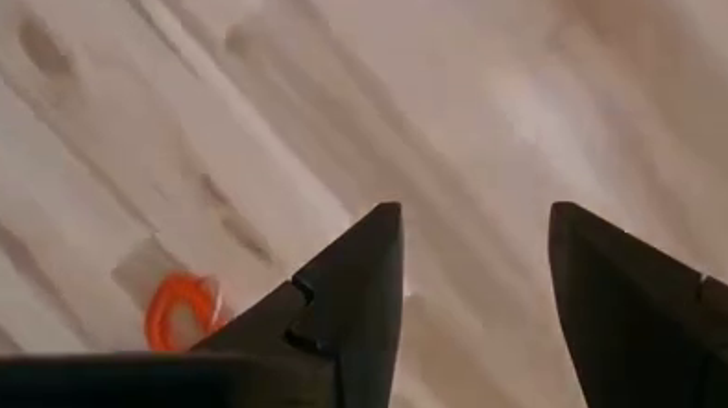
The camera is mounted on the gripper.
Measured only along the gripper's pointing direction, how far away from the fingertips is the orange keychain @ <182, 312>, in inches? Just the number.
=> 6.4
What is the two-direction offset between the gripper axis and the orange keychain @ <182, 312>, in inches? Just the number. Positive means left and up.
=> +5.5, -5.8
